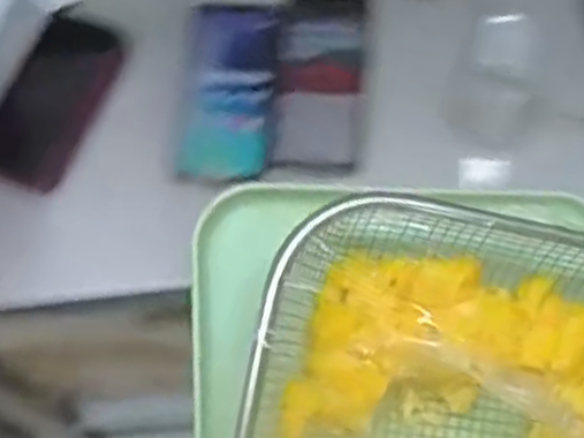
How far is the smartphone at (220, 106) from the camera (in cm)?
75.2
